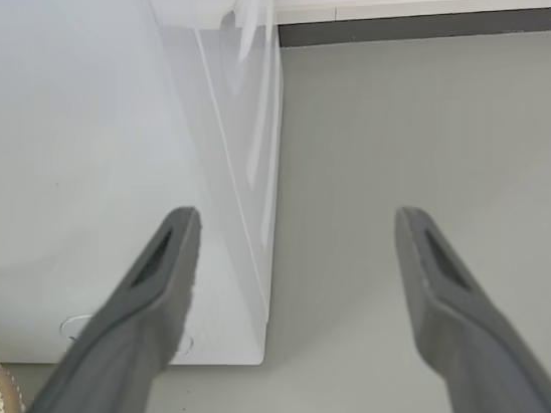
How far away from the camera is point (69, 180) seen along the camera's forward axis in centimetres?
27.7

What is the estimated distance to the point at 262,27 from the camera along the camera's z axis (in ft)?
1.89

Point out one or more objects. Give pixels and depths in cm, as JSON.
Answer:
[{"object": "washing machine", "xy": [49, 87], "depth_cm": 22.8}, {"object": "dark baseboard", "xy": [483, 21], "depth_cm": 81.1}]

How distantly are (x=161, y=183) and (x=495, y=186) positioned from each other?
0.49 meters

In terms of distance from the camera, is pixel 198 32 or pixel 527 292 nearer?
pixel 198 32

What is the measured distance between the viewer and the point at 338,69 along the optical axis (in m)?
0.82

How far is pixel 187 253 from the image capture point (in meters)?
0.10

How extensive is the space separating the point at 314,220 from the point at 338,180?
0.245 ft

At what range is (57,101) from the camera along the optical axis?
234mm

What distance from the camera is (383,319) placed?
53.0cm

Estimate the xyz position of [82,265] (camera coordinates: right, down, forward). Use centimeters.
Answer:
(-13.4, 4.1, 34.8)

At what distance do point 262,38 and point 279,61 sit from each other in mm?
200

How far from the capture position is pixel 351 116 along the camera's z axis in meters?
0.74

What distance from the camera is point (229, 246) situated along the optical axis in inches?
13.19

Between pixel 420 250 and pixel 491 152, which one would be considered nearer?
pixel 420 250

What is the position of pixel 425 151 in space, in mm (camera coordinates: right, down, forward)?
(208, -78, 681)

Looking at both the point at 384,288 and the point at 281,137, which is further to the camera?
the point at 281,137

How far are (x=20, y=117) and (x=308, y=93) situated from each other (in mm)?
592
